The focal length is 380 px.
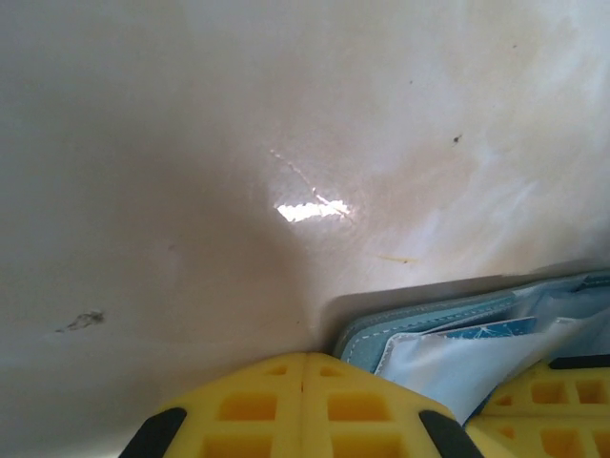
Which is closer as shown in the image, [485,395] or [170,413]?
[170,413]

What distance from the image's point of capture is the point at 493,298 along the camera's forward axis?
9.8 centimetres

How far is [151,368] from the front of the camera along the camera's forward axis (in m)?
0.068

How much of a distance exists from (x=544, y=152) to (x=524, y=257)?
1.21 inches

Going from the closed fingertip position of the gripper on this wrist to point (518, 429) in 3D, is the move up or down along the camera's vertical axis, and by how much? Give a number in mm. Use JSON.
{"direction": "down", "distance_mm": 29}

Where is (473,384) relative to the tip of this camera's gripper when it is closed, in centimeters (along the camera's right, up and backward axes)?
(5.4, -1.3, -2.3)

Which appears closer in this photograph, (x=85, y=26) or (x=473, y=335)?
(x=85, y=26)

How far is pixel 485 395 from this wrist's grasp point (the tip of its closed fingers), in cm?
7.3

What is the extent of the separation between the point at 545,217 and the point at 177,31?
9.4 cm

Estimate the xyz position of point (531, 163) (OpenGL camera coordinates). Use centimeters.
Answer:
(5.1, 1.5, -8.2)

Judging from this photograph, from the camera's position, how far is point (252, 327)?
0.240 ft

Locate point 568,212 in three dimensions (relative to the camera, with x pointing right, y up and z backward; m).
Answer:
(0.071, 0.005, -0.098)

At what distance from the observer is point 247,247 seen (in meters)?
0.063

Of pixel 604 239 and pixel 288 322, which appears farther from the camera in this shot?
pixel 604 239

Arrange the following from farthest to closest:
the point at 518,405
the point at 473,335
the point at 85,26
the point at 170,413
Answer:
1. the point at 518,405
2. the point at 473,335
3. the point at 170,413
4. the point at 85,26

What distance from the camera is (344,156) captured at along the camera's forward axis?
6.2 cm

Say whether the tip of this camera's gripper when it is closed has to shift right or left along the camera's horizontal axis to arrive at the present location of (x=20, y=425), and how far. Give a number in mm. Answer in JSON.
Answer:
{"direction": "left", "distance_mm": 48}

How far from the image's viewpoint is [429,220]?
78mm

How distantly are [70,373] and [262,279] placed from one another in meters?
0.036

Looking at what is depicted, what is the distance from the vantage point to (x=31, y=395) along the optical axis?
2.40 inches

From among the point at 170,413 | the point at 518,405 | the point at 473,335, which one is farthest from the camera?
the point at 518,405

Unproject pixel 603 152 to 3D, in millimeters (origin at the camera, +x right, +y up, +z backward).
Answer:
(75, 20, -91)

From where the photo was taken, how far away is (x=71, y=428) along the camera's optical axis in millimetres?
68

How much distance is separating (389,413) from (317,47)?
59 millimetres

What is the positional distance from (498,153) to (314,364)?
0.192 ft

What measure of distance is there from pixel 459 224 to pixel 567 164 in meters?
0.032

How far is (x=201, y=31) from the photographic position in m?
0.045
